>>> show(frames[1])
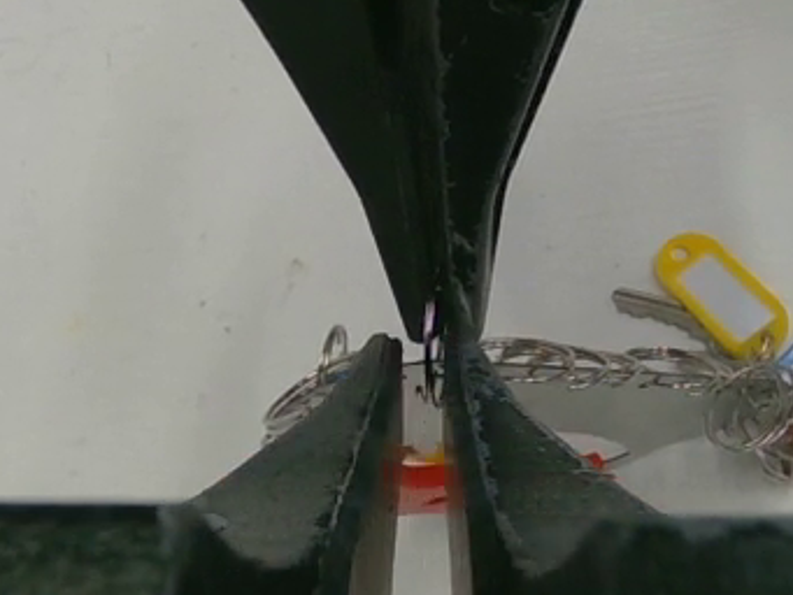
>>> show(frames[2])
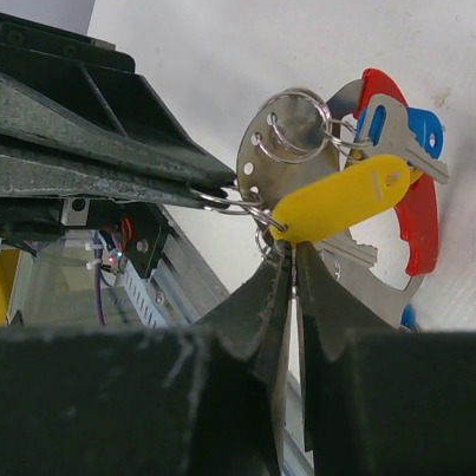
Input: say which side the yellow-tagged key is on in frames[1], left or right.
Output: Right
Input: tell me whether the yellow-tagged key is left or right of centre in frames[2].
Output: Right
